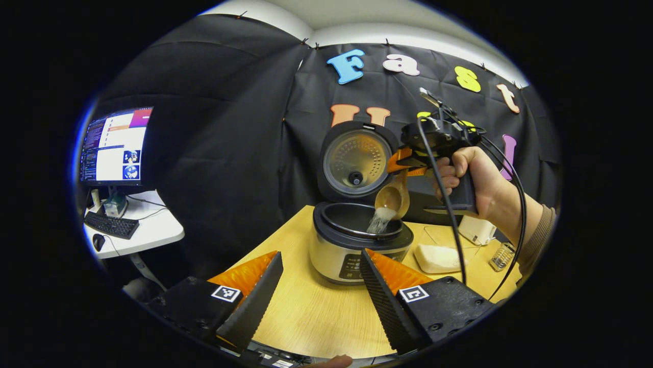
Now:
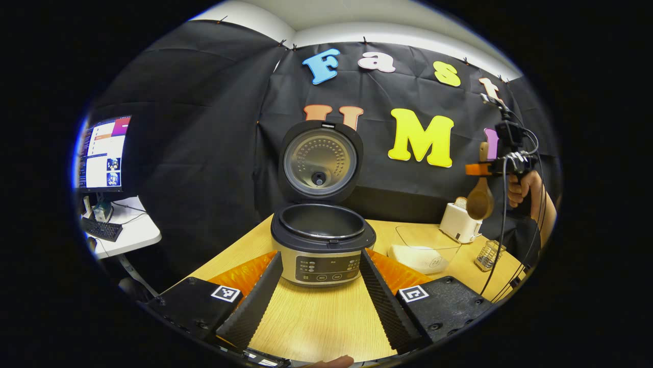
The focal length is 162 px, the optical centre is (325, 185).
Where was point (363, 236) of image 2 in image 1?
[402, 235]
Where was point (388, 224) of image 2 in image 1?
[415, 224]
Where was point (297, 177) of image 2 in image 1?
[335, 176]
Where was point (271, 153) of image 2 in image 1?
[297, 151]
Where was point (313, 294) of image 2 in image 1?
[350, 292]
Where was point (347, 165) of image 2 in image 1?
[382, 166]
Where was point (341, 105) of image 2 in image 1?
[368, 106]
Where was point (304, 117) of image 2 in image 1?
[331, 116]
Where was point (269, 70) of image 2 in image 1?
[293, 68]
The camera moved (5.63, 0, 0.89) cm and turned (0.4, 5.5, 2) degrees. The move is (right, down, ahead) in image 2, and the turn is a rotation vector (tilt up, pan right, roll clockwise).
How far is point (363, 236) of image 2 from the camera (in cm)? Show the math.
Match in image 1: (402, 235)
Lens distortion: too large to triangulate
Depth by eye ≈ 27.6 cm
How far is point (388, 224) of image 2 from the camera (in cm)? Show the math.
Match in image 1: (415, 224)
Lens distortion: too large to triangulate
Depth by eye ≈ 71.4 cm
